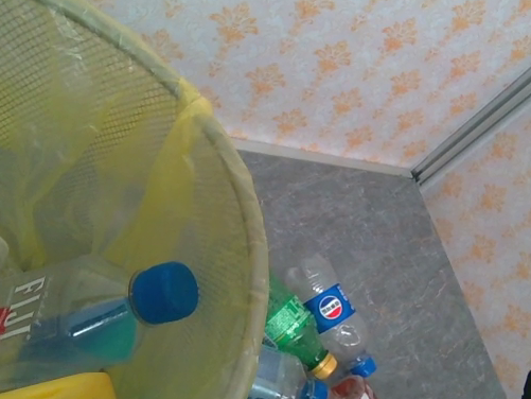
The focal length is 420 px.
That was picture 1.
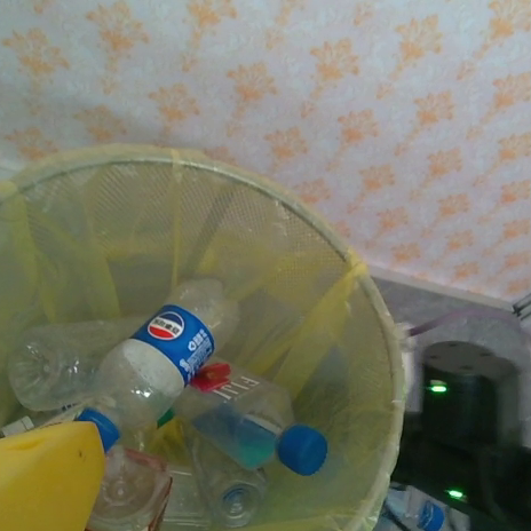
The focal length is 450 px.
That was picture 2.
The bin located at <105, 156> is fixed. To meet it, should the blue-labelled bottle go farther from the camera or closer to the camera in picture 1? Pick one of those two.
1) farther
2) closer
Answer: 2
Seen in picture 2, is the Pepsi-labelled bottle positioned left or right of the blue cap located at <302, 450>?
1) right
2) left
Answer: 2
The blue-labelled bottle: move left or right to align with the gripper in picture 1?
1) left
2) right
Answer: 1
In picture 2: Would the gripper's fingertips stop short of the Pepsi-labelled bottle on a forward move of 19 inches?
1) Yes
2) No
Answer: 2
